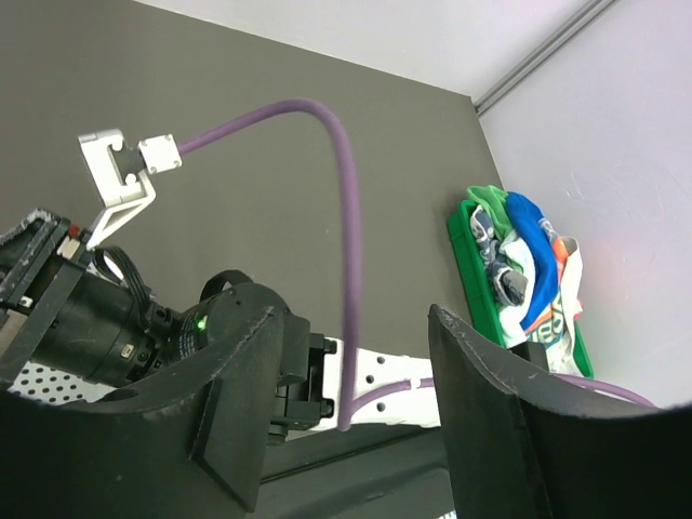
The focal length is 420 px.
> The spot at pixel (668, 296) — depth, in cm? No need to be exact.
78 centimetres.
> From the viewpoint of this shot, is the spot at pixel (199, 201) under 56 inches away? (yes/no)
Yes
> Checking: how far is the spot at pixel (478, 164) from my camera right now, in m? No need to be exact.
Looks like 1.01 metres.
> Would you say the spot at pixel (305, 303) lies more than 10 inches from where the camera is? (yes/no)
Yes
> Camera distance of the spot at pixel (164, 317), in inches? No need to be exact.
It's 10 inches away.
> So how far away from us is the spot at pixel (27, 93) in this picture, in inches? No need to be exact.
21 inches or so.
